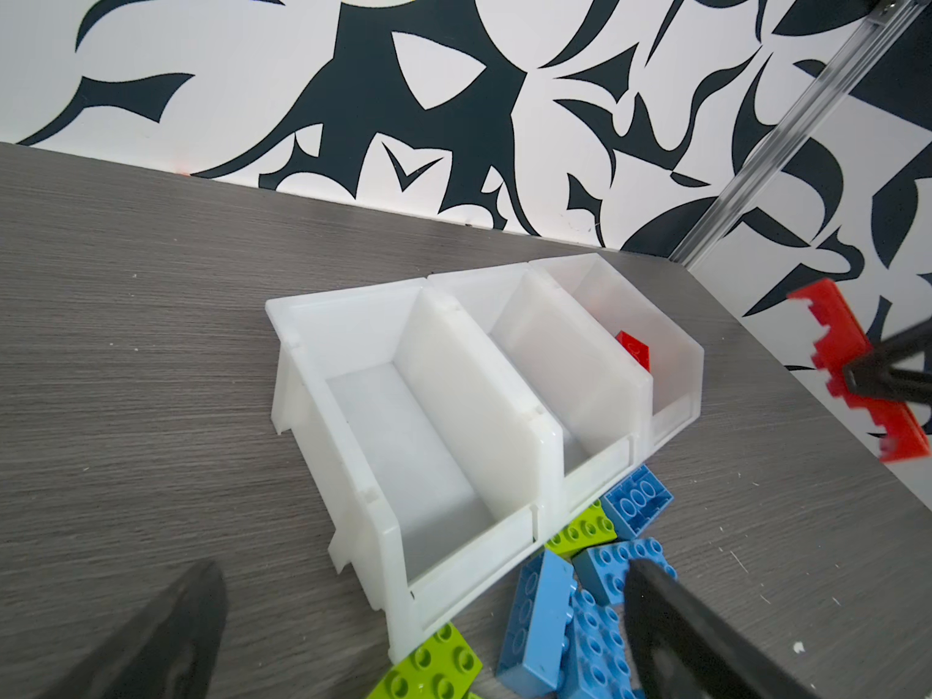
Scanning the image from left to right, would you reach the green brick seen at (590, 531) after or before the gripper?
a. after
b. before
Answer: a
To increase the gap between the red lego brick seen at (842, 345) and the green brick seen at (590, 531) by moving only the red lego brick seen at (842, 345), do I sweep it left or right in the image?
a. left
b. right
Answer: b
